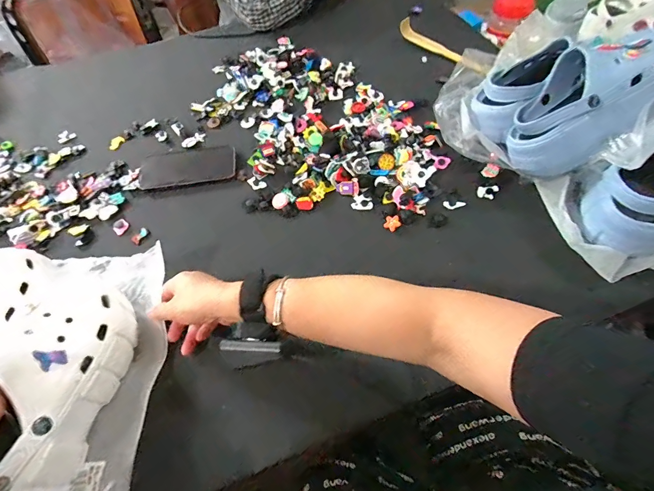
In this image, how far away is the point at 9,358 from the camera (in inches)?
13.75

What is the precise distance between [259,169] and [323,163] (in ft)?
0.353

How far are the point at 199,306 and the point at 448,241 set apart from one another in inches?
14.18

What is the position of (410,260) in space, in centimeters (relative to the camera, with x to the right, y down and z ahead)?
(12.1, 2.2, 52.5)

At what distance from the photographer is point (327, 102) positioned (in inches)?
27.93

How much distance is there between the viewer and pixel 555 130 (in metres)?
0.483

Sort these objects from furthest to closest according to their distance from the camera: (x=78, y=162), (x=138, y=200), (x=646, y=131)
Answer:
1. (x=78, y=162)
2. (x=138, y=200)
3. (x=646, y=131)

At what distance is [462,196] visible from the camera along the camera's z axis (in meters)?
0.563

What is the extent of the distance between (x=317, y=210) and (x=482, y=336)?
1.072 feet

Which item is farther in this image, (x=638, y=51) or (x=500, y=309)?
(x=638, y=51)

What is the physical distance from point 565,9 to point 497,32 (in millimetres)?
245

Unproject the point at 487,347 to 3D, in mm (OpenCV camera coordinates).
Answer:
(127, 81, 286)

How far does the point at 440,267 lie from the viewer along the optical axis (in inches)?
20.24

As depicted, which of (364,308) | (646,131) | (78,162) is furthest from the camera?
(78,162)

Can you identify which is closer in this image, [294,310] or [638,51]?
[294,310]

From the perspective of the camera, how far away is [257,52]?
0.790 m

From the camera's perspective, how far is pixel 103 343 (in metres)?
0.404

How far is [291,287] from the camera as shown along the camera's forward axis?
364 millimetres

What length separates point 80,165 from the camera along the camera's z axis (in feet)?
2.170

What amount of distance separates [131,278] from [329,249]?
275 mm

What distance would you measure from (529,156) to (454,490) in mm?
478

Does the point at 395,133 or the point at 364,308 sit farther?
the point at 395,133

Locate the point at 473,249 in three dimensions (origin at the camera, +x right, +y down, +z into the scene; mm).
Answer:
(217, 7, 533)
